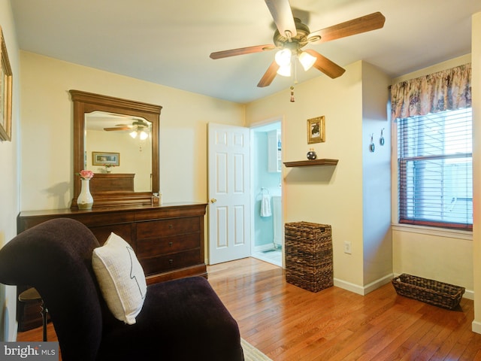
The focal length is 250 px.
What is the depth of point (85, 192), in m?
2.564
